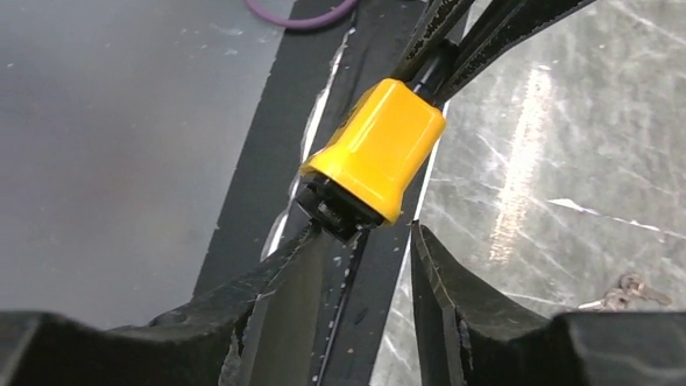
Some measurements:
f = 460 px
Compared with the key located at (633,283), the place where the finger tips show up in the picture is higher.
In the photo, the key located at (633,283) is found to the right of the gripper.
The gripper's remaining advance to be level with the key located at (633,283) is 8.5 cm.
